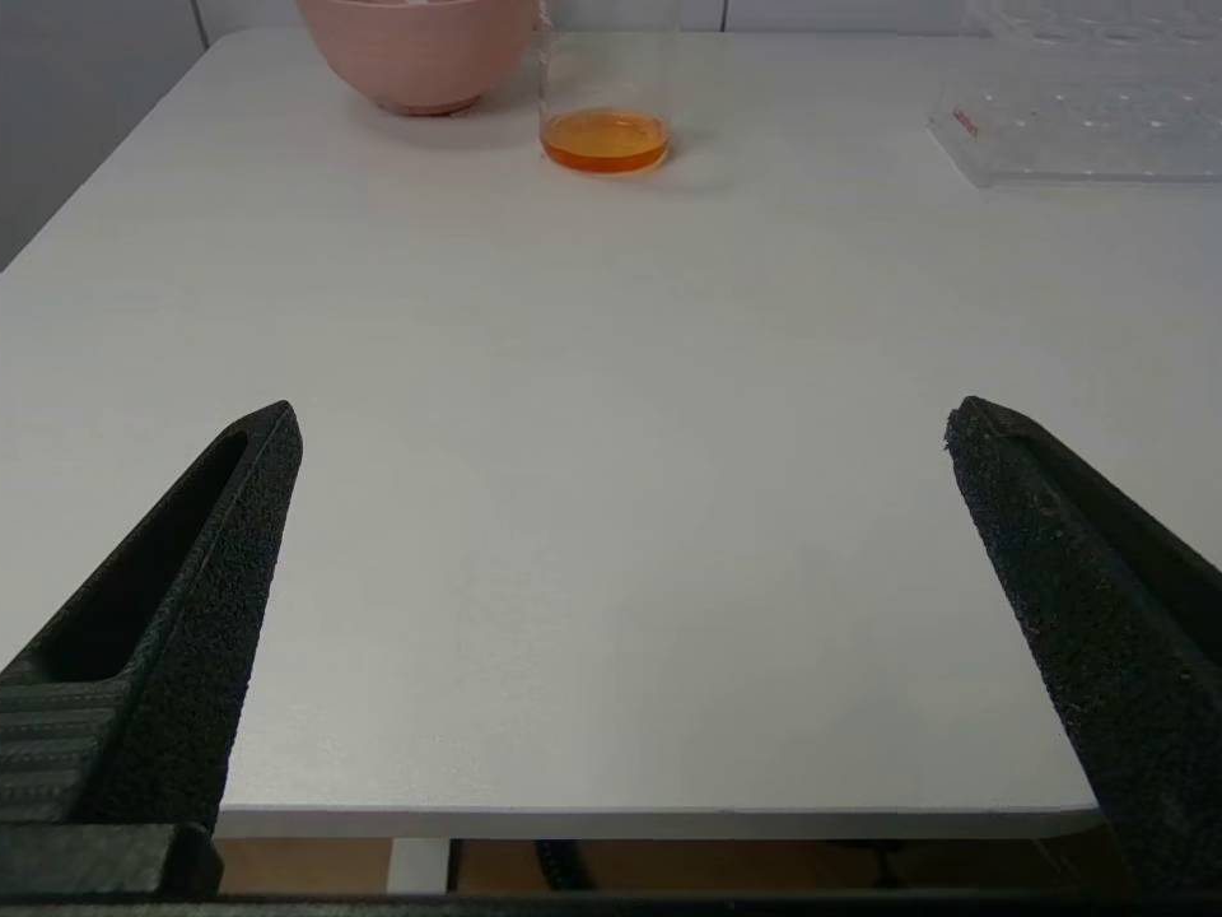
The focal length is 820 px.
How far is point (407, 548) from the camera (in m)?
0.269
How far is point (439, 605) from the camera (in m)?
0.254
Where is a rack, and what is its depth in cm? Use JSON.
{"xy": [1144, 121], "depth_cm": 44.3}
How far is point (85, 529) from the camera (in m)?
0.277
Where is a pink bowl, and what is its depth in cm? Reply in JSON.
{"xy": [419, 51], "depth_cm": 45.7}
